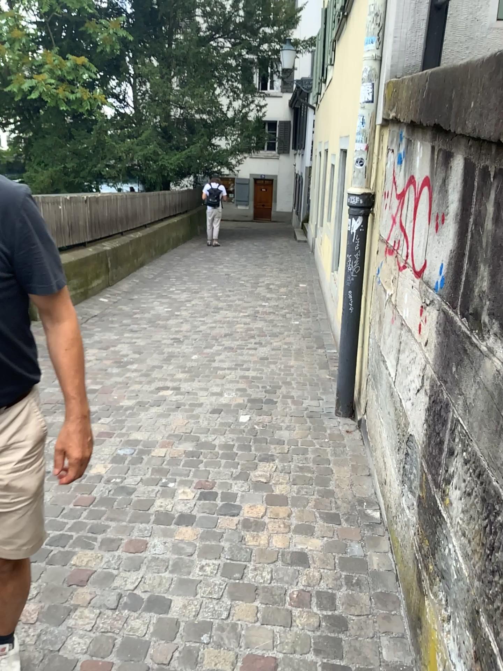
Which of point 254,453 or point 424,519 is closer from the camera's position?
point 424,519

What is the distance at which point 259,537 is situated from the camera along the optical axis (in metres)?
2.26

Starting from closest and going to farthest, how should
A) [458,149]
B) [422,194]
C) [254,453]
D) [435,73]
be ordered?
[458,149], [435,73], [422,194], [254,453]

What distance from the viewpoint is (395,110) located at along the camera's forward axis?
7.74ft

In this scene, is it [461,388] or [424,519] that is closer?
[461,388]

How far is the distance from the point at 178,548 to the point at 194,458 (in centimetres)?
75

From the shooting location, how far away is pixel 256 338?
4977mm

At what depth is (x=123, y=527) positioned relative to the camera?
232cm

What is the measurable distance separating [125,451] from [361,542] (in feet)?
4.49

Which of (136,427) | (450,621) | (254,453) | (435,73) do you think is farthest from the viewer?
(136,427)

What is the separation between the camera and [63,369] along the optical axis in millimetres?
1339

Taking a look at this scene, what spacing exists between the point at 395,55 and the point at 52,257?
2120mm

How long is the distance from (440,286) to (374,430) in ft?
4.49

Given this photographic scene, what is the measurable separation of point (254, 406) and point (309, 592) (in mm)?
1714

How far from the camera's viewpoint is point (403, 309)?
1.98m

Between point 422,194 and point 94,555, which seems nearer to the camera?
point 422,194

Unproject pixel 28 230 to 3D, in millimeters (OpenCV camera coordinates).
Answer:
(-462, -203, 1163)

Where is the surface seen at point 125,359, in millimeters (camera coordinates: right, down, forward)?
(-987, 245, 4414)

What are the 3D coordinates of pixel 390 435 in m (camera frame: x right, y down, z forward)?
(0.60, 0.46, 2.40)

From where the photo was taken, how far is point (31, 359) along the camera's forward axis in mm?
1248

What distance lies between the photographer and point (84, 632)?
1.77 metres

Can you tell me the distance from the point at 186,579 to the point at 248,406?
5.44ft

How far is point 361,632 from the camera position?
1784mm
